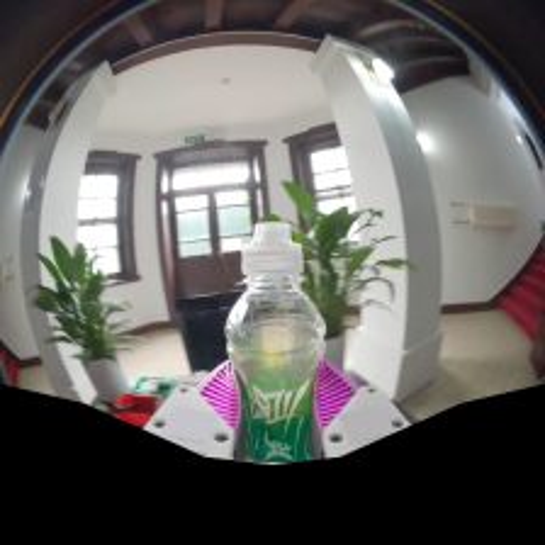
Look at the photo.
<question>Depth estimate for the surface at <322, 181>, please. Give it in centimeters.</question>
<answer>334.5cm</answer>
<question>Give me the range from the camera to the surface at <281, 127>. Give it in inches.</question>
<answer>125.9in</answer>
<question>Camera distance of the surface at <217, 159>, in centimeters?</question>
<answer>338.9cm</answer>
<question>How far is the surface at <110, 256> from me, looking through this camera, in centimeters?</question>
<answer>271.5cm</answer>
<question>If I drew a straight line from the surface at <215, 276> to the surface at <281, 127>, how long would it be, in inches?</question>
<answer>116.5in</answer>
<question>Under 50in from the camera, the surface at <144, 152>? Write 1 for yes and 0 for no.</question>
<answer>0</answer>
